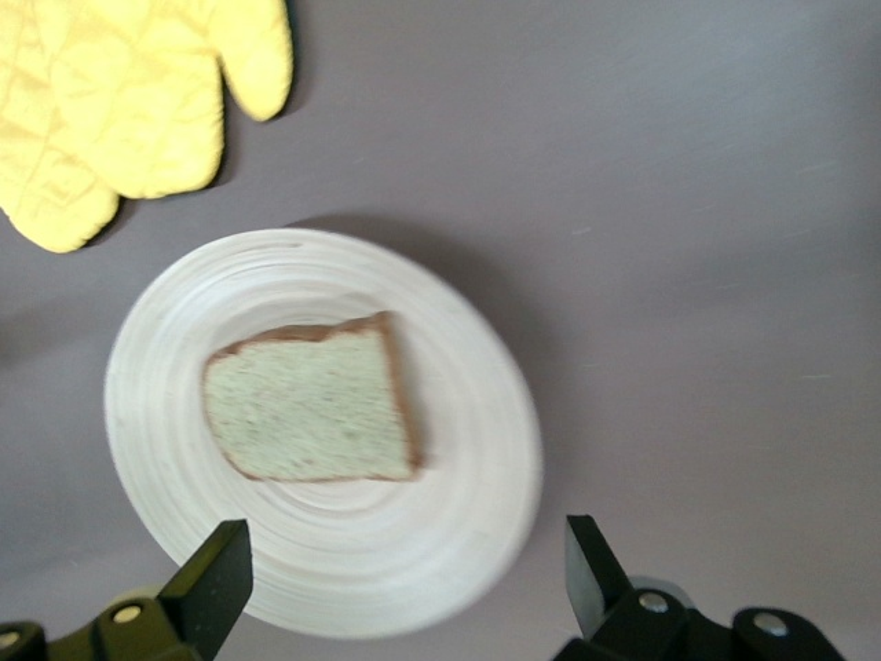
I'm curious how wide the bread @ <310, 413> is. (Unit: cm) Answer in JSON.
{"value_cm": 13.9}
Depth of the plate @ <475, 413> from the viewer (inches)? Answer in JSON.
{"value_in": 13.3}
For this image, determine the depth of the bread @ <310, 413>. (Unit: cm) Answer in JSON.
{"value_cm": 35.6}
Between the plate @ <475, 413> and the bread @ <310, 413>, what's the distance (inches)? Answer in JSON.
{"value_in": 4.4}
